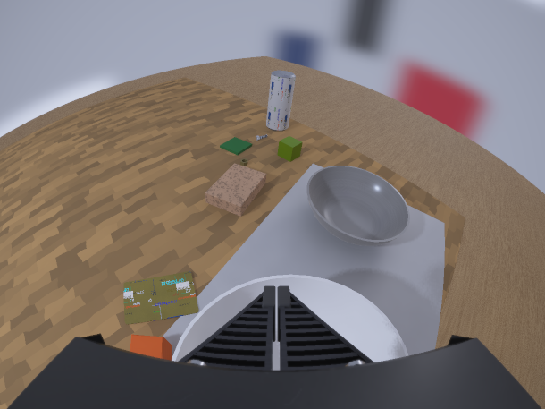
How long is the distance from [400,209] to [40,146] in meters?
0.845

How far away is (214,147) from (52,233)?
13.50 inches

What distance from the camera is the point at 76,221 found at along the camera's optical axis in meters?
0.300

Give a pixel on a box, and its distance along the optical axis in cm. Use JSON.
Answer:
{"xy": [236, 189], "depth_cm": 35.8}

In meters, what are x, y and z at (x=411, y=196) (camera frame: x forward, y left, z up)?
(0.428, -0.269, 0.016)

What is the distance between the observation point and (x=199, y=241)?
0.308 meters

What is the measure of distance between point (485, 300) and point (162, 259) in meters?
1.813

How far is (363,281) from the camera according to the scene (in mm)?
285

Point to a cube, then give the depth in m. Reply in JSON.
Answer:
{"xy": [289, 149], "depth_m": 0.446}

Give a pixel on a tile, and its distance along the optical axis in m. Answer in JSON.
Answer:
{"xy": [236, 146], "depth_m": 0.475}

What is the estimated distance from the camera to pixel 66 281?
229 millimetres

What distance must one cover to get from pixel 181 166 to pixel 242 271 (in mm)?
241

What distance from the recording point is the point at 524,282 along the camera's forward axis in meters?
1.182

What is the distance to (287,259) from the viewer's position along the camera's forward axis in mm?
301

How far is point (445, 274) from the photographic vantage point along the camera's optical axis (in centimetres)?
29.9

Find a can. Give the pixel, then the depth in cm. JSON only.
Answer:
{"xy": [280, 100], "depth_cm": 49.6}

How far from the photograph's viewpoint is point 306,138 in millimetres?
542

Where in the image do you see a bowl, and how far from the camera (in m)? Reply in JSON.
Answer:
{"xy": [357, 205], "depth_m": 0.382}

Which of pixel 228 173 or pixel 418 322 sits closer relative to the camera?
pixel 418 322

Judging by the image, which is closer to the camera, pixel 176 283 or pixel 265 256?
pixel 176 283

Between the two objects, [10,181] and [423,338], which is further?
[10,181]

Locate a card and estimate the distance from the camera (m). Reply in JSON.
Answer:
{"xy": [159, 298], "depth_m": 0.241}

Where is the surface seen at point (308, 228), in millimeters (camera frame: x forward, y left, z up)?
(342, -51, -34)
